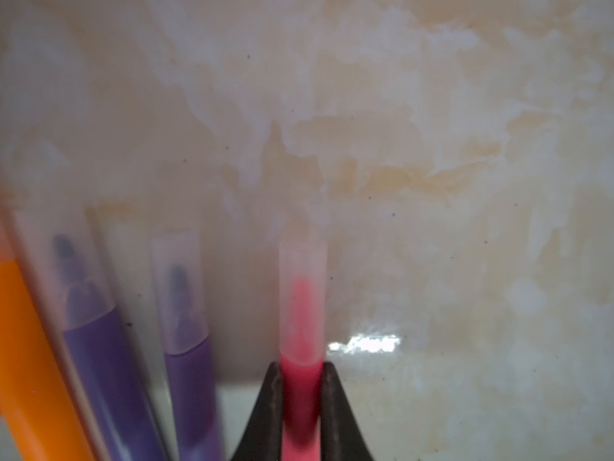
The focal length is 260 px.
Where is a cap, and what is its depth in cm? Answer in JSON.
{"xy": [60, 247], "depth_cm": 8.7}
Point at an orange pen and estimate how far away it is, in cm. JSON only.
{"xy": [29, 359], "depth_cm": 8.5}
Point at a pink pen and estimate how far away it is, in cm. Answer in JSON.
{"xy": [300, 381], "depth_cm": 8.0}
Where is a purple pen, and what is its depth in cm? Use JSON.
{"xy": [175, 248], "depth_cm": 9.1}
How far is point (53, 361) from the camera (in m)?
0.090
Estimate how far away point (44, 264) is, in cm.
8.8
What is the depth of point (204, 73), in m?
0.082
